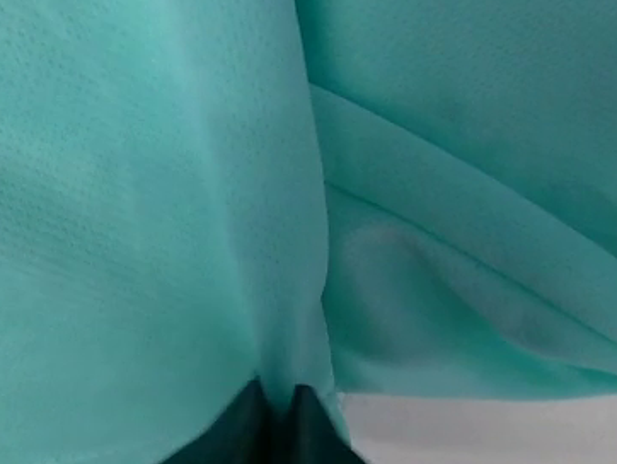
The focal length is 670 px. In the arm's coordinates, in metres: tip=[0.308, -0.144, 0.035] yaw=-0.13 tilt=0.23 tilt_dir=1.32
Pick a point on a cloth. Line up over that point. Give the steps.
Cloth: pixel (109, 164)
Spot straight below the gripper: (280, 342)
Gap right in the picture ≈ -0.034 m
Gap up in the picture ≈ 0.048 m
Picture right, in the arm's axes = (cos(yaw), sin(yaw)) = (cos(-0.13), sin(-0.13)) = (0.992, -0.130)
Picture up, in the arm's axes = (-sin(yaw), cos(yaw)) = (0.130, 0.992)
Move = gap right × picture right + gap up × picture up = -0.034 × (0.992, -0.130) + 0.048 × (0.130, 0.992) = (-0.027, 0.052) m
Target = tip + move = (0.308, -0.144) + (-0.027, 0.052) = (0.281, -0.092) m
Length of the move = √((-0.027)² + 0.052²) = 0.059 m
Lined up already (within 0.02 m)? 0.059 ≥ 0.02, so no
